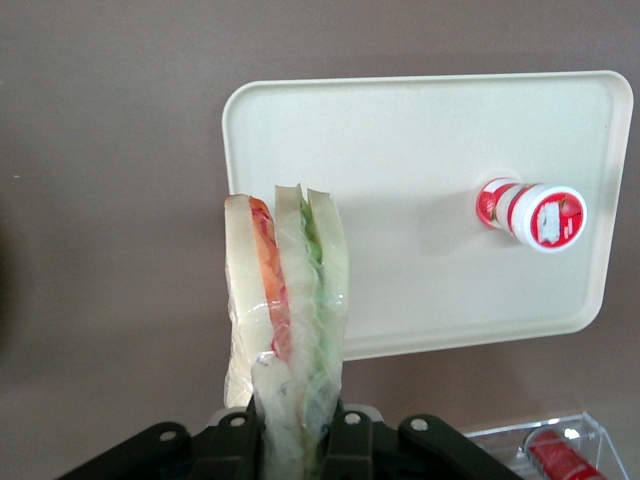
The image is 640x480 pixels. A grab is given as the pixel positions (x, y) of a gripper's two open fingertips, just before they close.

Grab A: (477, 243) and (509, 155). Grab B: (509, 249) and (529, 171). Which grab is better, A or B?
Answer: B

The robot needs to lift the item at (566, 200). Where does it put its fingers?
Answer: [[514, 254], [549, 169]]

